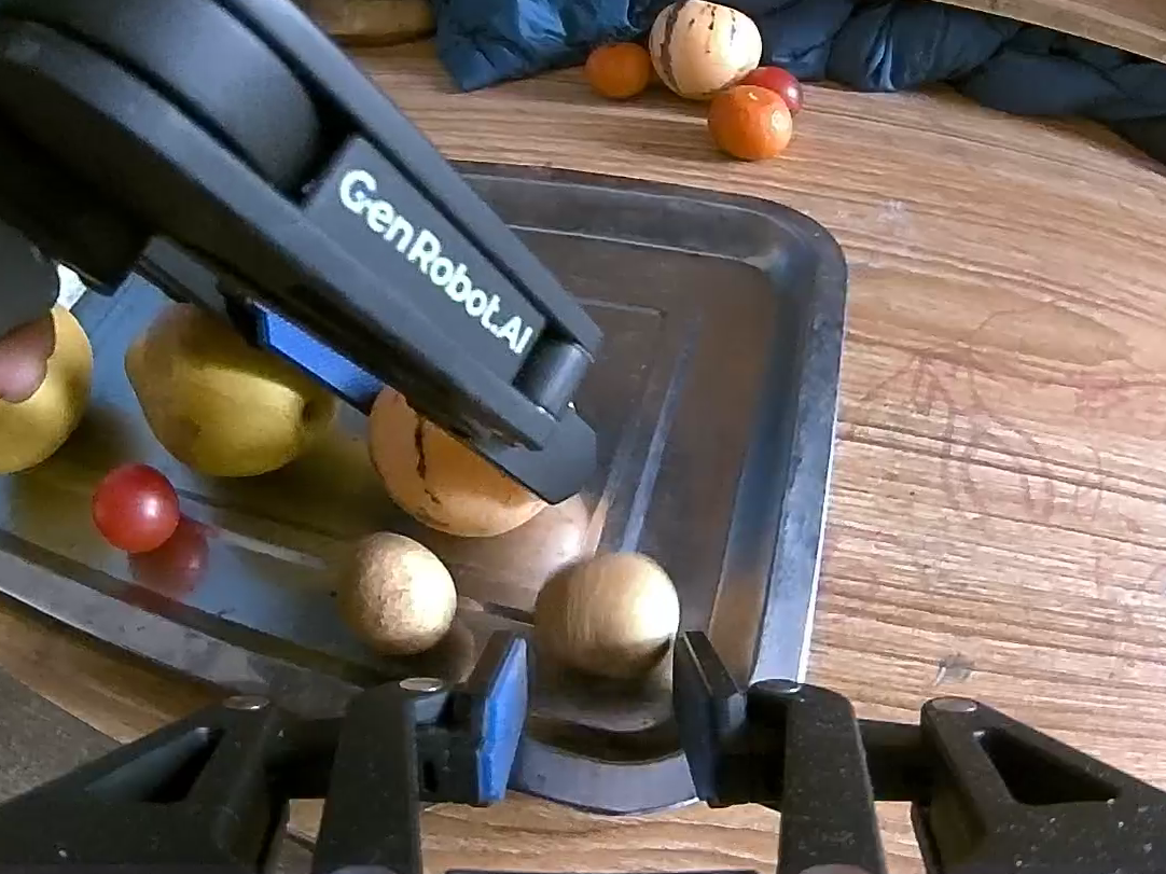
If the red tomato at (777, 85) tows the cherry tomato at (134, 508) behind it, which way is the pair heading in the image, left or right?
right

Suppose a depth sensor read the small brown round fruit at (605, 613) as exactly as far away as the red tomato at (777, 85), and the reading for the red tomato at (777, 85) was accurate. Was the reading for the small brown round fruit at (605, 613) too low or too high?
too high

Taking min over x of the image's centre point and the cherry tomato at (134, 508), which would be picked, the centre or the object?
the object

